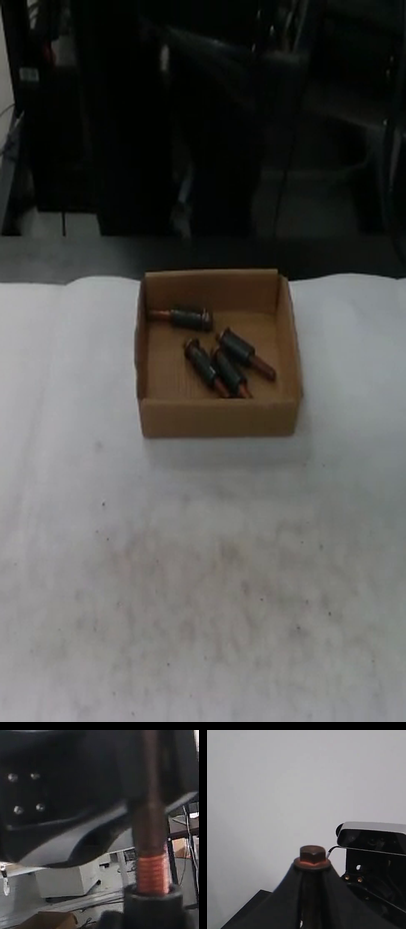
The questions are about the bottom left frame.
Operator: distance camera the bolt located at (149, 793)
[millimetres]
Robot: From the viewpoint of this photo, the bolt located at (149, 793) is 99 mm away.
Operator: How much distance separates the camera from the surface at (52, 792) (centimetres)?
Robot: Looking through the camera, the surface at (52, 792) is about 15.9 cm away.
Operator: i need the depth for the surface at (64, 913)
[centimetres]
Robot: The estimated depth of the surface at (64, 913) from the camera is 231.2 cm.
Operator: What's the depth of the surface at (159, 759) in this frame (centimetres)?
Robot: The surface at (159, 759) is at a depth of 10.0 cm.
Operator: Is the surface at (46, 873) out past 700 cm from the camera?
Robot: no
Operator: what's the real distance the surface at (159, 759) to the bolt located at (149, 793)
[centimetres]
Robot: distance from the surface at (159, 759) to the bolt located at (149, 793) is roughly 0.9 cm
